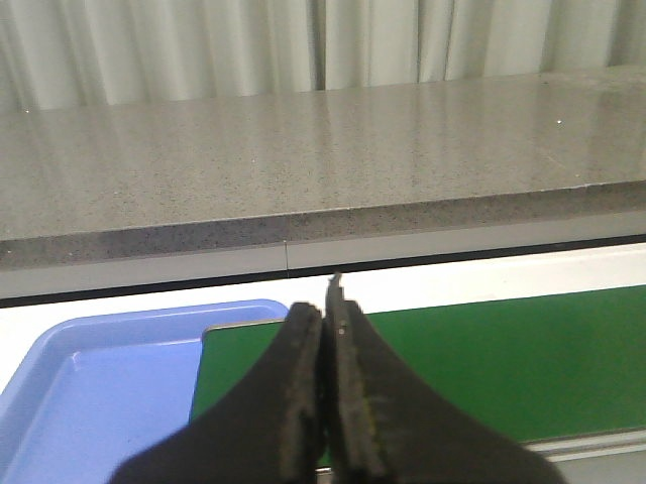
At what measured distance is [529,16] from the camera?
46.36 inches

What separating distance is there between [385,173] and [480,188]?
133 mm

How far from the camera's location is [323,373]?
0.101m

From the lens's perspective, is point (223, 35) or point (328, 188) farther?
point (223, 35)

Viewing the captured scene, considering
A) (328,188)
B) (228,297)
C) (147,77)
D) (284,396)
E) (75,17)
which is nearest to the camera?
(284,396)

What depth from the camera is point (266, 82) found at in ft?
3.929

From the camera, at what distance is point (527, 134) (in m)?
0.798

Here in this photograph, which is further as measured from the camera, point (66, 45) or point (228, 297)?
point (66, 45)

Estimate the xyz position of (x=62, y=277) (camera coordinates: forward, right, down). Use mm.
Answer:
(606, -318, 71)

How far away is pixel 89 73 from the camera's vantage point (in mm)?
1133

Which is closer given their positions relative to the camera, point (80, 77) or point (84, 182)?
point (84, 182)

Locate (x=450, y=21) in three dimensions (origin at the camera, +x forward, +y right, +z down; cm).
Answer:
(115.2, 29.3, -45.8)

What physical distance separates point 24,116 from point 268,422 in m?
1.243

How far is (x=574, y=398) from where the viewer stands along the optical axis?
0.357 metres

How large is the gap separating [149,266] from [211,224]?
0.325 ft

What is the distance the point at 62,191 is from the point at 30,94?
56.9 cm

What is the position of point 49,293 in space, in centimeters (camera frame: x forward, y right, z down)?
(61.5, -33.8, 9.2)

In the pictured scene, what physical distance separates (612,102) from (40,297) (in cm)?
97.9

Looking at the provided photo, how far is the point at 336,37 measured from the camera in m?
1.149

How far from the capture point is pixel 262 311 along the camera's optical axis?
20.98 inches

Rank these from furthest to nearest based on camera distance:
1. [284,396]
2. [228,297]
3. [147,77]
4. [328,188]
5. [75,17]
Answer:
[147,77], [75,17], [328,188], [228,297], [284,396]

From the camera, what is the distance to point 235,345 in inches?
16.88

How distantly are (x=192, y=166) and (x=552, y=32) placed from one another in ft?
3.158
